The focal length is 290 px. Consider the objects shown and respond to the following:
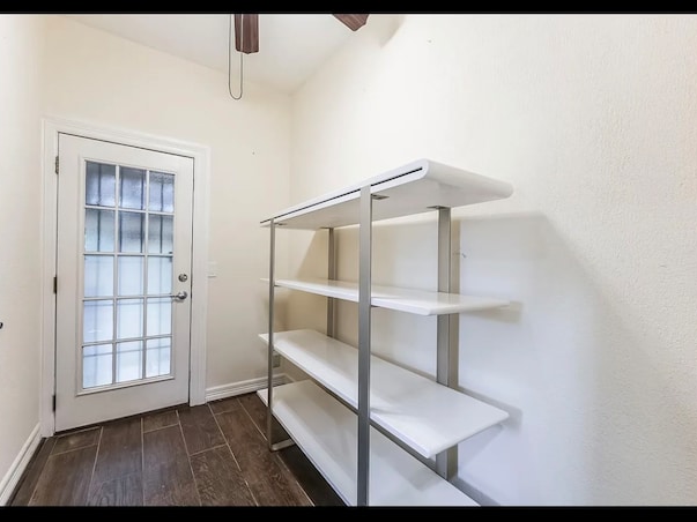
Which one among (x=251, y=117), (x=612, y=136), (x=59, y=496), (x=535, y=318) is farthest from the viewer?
(x=251, y=117)

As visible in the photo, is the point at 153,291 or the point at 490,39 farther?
the point at 153,291

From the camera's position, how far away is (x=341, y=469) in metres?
1.26

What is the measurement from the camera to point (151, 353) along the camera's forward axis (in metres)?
2.14

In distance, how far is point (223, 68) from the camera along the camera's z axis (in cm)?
230

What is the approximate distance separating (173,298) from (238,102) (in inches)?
66.6

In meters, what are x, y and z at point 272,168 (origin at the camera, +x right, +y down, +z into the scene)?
(-0.69, -0.84, 2.60)

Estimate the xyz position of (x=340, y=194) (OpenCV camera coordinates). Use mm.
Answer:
(-33, -255, 1111)

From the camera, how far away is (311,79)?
239 centimetres

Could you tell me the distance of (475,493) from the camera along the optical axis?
3.88ft

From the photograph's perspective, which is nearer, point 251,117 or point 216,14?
point 216,14

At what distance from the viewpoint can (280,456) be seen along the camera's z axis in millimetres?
1703

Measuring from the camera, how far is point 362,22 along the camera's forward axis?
157 cm

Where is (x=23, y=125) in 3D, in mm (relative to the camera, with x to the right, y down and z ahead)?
(-1722, -719, 1501)

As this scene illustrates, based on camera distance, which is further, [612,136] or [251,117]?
[251,117]

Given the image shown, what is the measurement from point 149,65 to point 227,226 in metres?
1.26

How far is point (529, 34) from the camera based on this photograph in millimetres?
1049

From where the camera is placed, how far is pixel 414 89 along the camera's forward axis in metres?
1.47

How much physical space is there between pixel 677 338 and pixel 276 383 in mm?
2541

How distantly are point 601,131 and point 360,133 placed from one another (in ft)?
4.13

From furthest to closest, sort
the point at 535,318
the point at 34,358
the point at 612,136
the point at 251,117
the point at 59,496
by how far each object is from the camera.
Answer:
the point at 251,117 > the point at 34,358 > the point at 59,496 > the point at 535,318 > the point at 612,136

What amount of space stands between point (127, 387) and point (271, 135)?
2286 millimetres

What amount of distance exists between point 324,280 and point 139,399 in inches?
63.7
